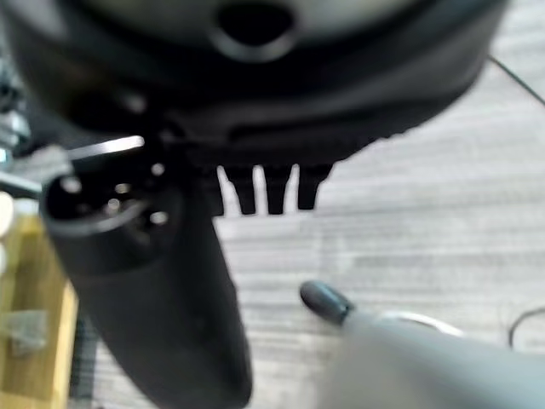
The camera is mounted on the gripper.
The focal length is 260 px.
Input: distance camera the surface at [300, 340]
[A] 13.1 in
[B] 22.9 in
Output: B
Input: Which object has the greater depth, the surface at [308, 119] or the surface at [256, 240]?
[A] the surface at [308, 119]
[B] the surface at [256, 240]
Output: B
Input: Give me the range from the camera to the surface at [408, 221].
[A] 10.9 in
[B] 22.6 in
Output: B
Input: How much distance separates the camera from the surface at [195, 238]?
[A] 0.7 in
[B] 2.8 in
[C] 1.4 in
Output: B
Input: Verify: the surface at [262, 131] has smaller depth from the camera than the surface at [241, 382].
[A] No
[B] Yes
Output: B
